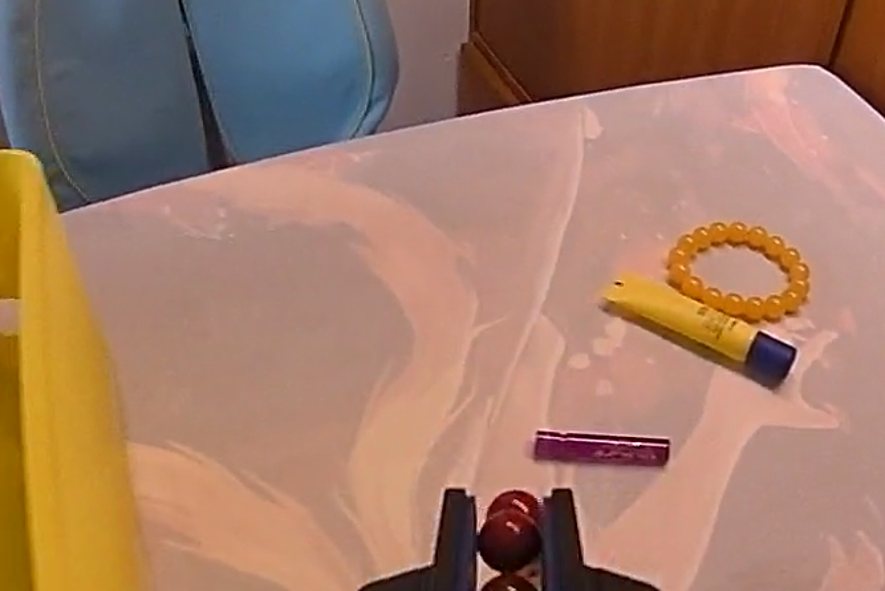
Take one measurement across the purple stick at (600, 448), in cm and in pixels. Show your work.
Real size ≈ 6.0 cm
Edge pixels: (532, 444), (669, 454)
Size in the image = √((669 - 532)² + (454 - 444)²) = 137 px
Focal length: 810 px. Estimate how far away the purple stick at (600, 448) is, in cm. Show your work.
Distance from the camera = focal length × real size / size in the image = 810 × 6.0 / 137 = 35.5 cm
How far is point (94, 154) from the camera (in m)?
0.757
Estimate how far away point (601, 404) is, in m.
0.373
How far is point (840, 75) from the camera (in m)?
0.633
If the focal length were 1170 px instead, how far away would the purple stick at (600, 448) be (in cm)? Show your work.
Distance from the camera = focal length × real size / size in the image = 1170 × 6.0 / 137 = 51.2 cm
